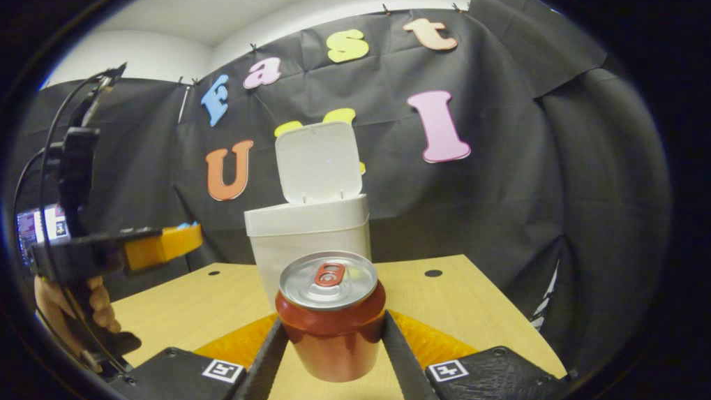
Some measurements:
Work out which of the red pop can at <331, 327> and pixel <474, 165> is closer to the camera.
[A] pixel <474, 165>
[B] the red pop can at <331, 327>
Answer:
[B]
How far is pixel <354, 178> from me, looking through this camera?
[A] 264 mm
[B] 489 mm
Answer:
[B]
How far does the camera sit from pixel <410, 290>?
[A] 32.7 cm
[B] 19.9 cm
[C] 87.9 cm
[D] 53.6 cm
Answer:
[D]
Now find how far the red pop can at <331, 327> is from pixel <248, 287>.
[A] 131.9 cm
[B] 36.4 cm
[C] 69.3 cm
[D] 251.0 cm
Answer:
[C]
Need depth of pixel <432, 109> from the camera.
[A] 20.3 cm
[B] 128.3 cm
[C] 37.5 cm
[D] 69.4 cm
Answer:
[D]
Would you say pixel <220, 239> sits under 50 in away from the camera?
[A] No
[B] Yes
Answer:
[B]
